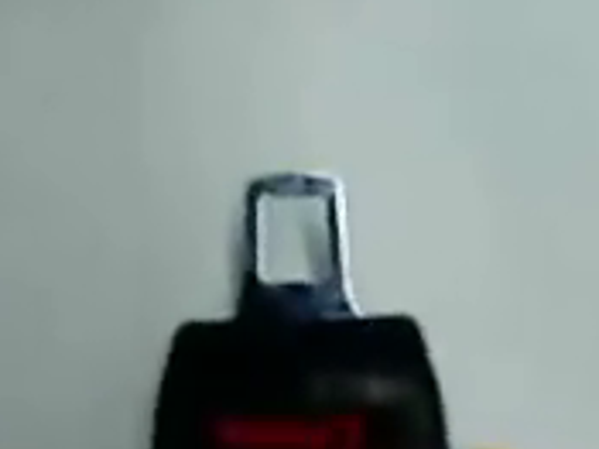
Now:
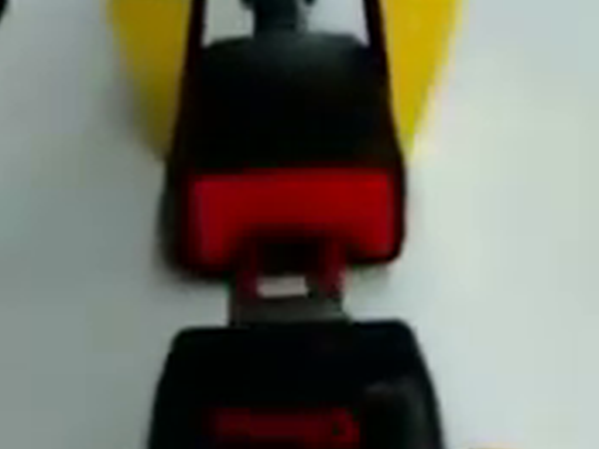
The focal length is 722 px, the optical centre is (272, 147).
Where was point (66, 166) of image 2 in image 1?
out of view
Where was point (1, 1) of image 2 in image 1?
out of view
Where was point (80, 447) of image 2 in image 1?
out of view
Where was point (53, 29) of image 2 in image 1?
out of view
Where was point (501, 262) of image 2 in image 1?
out of view
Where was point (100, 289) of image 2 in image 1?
out of view
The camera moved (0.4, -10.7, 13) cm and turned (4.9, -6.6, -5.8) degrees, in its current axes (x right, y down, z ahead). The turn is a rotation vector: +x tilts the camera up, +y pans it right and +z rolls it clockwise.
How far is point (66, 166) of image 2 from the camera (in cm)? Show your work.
In image 1: out of view, so can't triangulate
Depth ~ 20.1 cm
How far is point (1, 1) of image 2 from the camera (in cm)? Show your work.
In image 1: out of view, so can't triangulate
Depth ~ 27.3 cm
